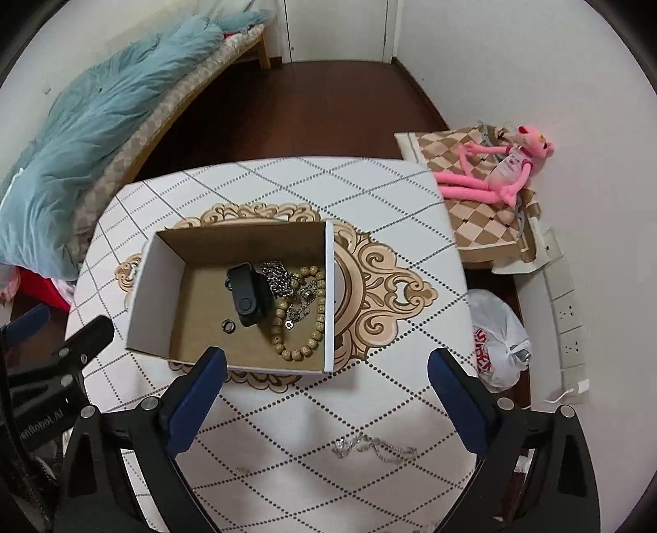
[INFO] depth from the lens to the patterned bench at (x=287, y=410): 206 mm
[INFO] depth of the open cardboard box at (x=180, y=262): 254 mm
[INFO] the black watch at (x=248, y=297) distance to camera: 194 mm
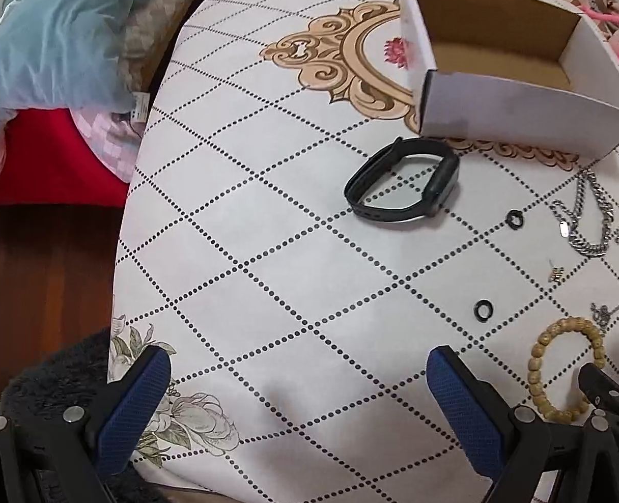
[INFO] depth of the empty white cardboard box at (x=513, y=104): 148 mm
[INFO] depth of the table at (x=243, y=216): 217 mm
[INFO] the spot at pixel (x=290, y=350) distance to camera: 189 mm
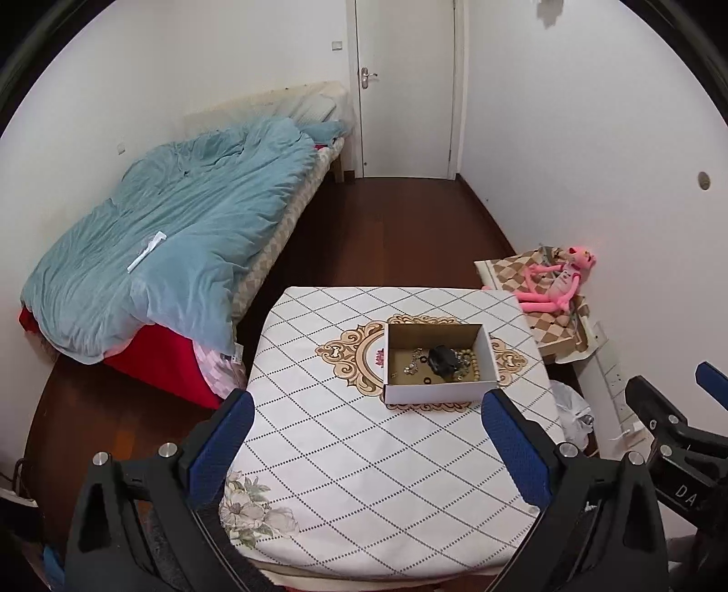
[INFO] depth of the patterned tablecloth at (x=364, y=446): 391 mm
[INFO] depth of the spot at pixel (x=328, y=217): 1815 mm
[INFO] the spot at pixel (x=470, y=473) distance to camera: 349 mm
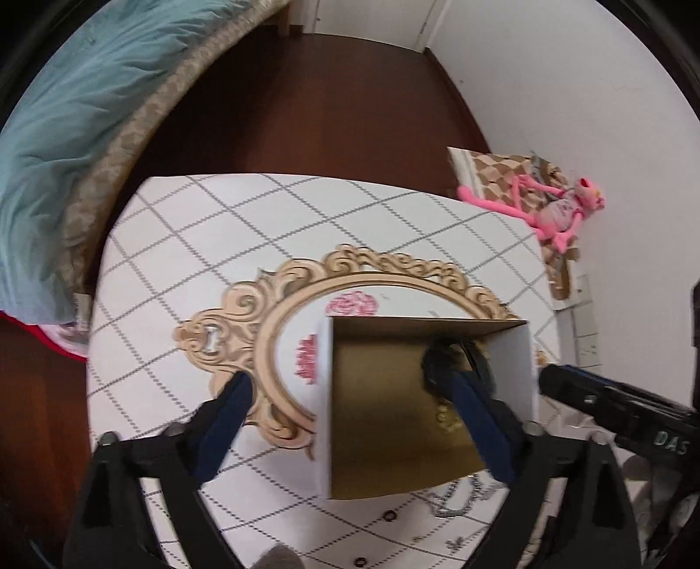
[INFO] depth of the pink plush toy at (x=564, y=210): 535 mm
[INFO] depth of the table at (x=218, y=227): 239 mm
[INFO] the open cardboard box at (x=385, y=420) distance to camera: 218 mm
